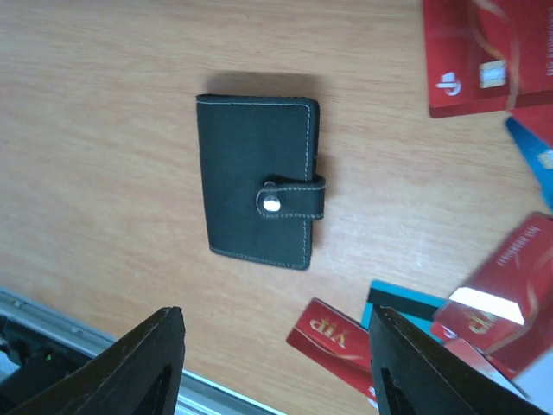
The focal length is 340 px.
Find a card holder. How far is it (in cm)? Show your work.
Location: (263, 190)
Endpoints: (257, 97), (269, 265)
Size in pixels = sqrt((269 - 257)^2 + (265 - 97)^2) = 168 px
True size: about 10.4 cm
Depth = focal length * true size / size in pixels = 340 * 10.4 / 168 = 21.0 cm
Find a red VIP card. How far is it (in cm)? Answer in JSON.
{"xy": [325, 335], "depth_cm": 24.9}
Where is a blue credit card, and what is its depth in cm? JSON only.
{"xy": [537, 151], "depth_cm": 15.8}
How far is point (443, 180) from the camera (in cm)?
18.0
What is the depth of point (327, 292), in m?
0.235
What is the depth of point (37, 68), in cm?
25.6
